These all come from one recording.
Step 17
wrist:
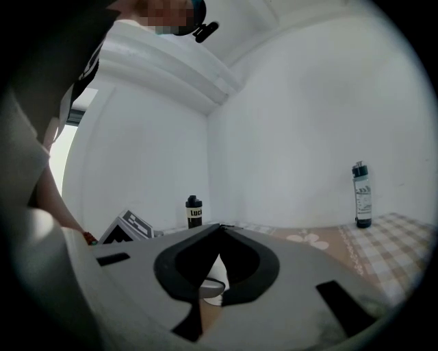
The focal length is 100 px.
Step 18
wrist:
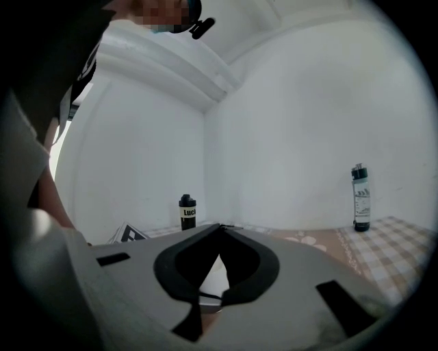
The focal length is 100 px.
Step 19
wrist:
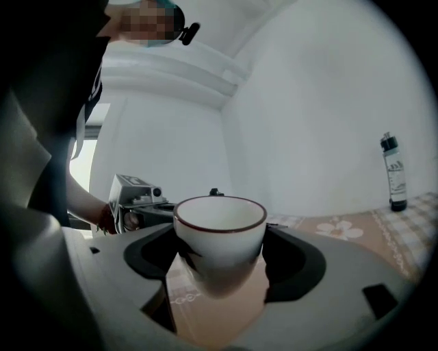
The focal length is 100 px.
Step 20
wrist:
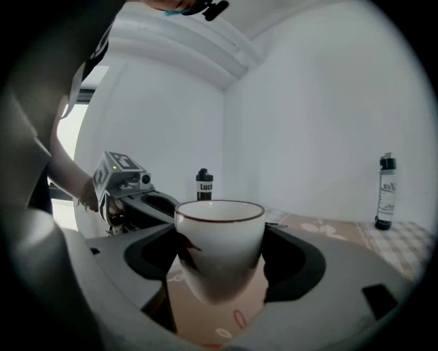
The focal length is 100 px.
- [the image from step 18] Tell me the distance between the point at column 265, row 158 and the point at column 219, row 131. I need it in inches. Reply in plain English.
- Somewhere around 18.4 inches.
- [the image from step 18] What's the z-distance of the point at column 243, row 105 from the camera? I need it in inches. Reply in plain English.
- 27.5 inches, roughly.
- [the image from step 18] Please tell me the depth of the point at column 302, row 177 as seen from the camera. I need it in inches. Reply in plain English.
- It's 16.4 inches away.
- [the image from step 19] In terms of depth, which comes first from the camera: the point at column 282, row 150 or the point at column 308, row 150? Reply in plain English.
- I'd say the point at column 308, row 150.
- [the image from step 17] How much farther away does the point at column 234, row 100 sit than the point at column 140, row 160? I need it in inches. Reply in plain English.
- Around 8.7 inches deeper.
